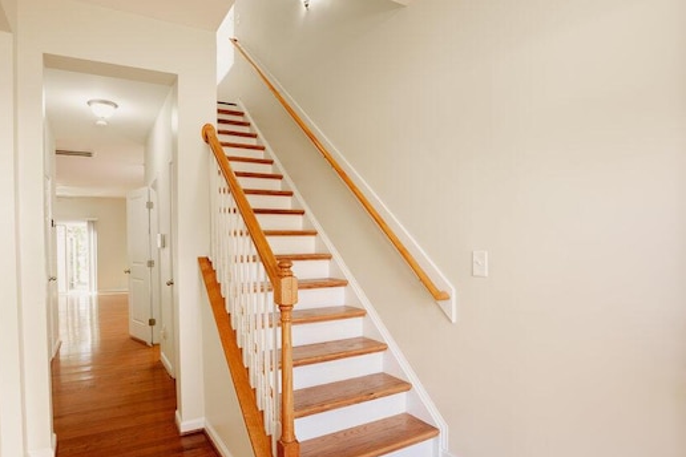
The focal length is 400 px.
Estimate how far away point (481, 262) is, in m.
1.970
